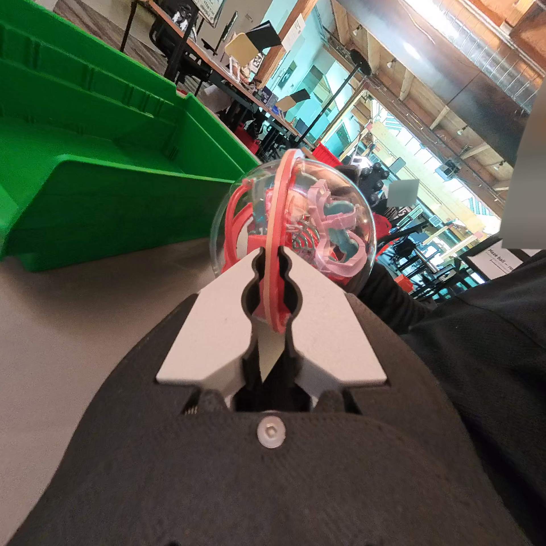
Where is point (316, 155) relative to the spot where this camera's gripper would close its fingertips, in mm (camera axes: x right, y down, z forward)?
(341, -911, 1649)

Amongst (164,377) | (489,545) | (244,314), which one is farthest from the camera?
(244,314)

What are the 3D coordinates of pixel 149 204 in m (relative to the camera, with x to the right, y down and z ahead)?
(-0.095, -0.052, 0.175)

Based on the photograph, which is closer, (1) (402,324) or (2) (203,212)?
(2) (203,212)

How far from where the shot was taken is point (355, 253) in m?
0.16

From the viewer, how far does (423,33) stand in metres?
3.18

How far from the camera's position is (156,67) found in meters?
3.55

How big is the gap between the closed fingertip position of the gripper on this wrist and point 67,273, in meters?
0.16

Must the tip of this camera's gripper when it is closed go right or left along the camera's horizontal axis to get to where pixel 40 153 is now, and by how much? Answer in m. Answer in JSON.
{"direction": "left", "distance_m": 0.230}

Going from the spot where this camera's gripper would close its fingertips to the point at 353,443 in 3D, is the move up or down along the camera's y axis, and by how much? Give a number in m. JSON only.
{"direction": "down", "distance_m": 0.051}

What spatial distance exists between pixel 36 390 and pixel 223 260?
0.13m

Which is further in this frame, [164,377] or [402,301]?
[402,301]

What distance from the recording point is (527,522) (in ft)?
0.47

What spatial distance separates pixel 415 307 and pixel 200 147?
47.6 cm

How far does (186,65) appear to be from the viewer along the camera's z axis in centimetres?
233.6

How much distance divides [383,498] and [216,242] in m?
0.16

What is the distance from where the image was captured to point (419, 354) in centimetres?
26.9

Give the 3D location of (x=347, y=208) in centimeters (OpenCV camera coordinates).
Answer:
(5.3, -4.7, 16.5)

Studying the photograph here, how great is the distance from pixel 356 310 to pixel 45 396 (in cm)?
16.9

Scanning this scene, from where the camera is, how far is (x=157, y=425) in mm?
54

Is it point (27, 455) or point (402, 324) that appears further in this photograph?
point (402, 324)

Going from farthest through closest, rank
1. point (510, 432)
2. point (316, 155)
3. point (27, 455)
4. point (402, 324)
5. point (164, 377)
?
point (316, 155) → point (402, 324) → point (510, 432) → point (27, 455) → point (164, 377)

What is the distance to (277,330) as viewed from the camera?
0.506ft

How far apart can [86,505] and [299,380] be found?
53 millimetres

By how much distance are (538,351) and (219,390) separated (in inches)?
10.83

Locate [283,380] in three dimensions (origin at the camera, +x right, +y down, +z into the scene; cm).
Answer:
(1.1, 11.3, 24.1)

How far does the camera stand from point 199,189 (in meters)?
0.20
